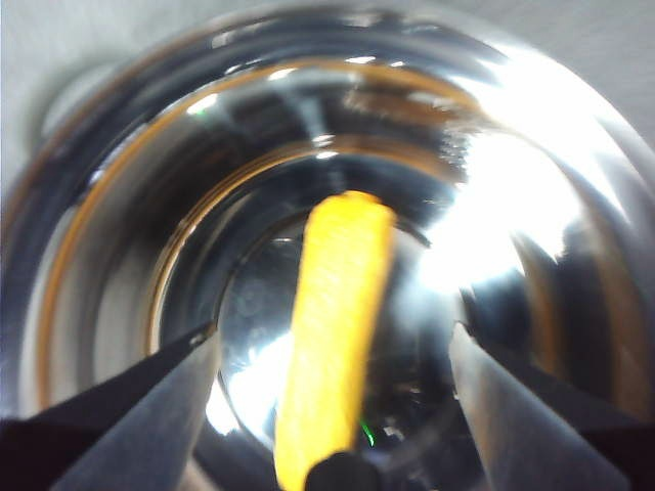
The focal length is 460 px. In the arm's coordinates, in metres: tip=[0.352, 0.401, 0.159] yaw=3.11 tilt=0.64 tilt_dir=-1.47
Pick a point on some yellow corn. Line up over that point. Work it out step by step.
Yellow corn: pixel (337, 307)
Spot straight below the gripper: (347, 343)
Offset right in the image ~ -0.004 m
Offset up in the image ~ 0.015 m
Image right, in the arm's axes = (cos(yaw), sin(yaw)) = (cos(3.11), sin(3.11)) = (-1.000, 0.032)
Image up, in the arm's axes = (-sin(yaw), cos(yaw)) = (-0.032, -1.000)
Move = offset right * image right + offset up * image up = -0.004 * (-1.000, 0.032) + 0.015 * (-0.032, -1.000) = (0.004, -0.015) m
Goal = tip + move = (0.352, 0.401) + (0.004, -0.015) = (0.356, 0.386) m
Length of the move = sqrt(0.004**2 + (-0.015)**2) = 0.016 m
Lined up already (within 0.02 m)? 0.016 < 0.02, so yes
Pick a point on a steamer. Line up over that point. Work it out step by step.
Steamer: pixel (122, 205)
Spot straight below the gripper: (347, 343)
Offset right in the image ~ -0.094 m
Offset up in the image ~ 0.055 m
Image right, in the arm's axes = (cos(yaw), sin(yaw)) = (cos(3.11), sin(3.11)) = (-1.000, 0.032)
Image up, in the arm's axes = (-sin(yaw), cos(yaw)) = (-0.032, -1.000)
Move = offset right * image right + offset up * image up = -0.094 * (-1.000, 0.032) + 0.055 * (-0.032, -1.000) = (0.092, -0.058) m
Goal = tip + move = (0.352, 0.401) + (0.092, -0.058) = (0.444, 0.343) m
Length of the move = sqrt(0.092**2 + (-0.058)**2) = 0.109 m
Lined up already (within 0.02 m)? 0.109 >= 0.02, so no
